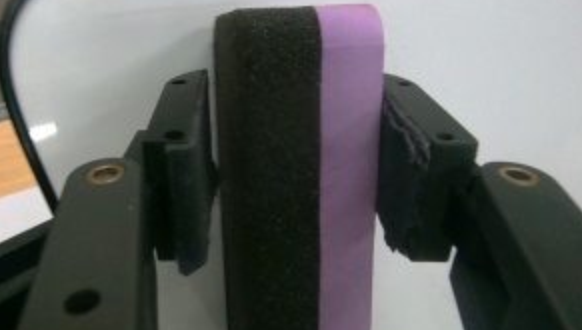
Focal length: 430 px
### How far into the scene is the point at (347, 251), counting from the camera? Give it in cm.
approx. 10.8 centimeters

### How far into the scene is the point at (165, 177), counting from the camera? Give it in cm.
approx. 8.1 centimeters

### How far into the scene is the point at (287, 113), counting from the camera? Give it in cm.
approx. 9.5 centimeters

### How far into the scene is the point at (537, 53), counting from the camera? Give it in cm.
approx. 16.7 centimeters

